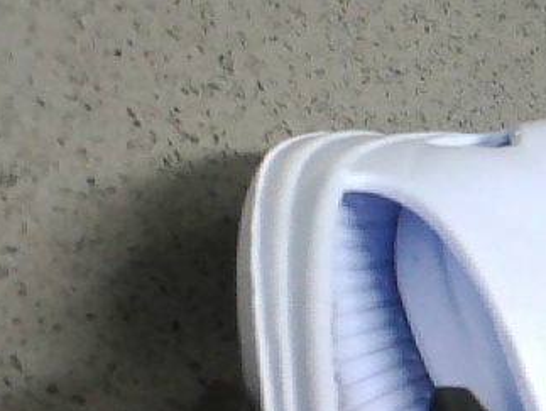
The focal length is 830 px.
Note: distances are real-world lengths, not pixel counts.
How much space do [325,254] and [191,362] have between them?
6.0cm

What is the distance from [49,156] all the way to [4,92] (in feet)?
0.05

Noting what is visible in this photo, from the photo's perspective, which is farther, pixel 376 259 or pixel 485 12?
pixel 485 12

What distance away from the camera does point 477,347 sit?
142mm

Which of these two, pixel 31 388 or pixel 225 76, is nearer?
pixel 31 388

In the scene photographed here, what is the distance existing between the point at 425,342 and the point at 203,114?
87 mm

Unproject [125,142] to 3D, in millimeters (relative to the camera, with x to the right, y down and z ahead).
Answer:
(-33, -14, 191)

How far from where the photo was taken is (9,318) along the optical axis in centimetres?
16.0

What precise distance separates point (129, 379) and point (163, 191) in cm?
4.4

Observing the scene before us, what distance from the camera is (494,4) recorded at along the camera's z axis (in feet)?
1.04

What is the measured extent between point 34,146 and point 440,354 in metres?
0.09

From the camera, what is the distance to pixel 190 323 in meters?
0.18

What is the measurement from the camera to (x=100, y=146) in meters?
0.19

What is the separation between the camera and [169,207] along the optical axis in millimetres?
191

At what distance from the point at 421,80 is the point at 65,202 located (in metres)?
0.14

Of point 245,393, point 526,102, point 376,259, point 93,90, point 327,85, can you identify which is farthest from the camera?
point 526,102

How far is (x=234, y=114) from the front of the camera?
0.702ft

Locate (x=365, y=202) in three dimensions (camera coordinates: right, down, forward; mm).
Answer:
(18, -1, 159)

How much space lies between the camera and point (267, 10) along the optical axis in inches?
9.33

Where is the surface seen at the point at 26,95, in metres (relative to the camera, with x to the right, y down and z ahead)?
(-0.051, -0.023, 0.181)

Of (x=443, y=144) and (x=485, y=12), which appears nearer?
(x=443, y=144)

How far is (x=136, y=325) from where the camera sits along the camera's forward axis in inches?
6.88

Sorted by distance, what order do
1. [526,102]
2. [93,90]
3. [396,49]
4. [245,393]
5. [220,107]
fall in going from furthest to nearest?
[526,102] → [396,49] → [220,107] → [93,90] → [245,393]
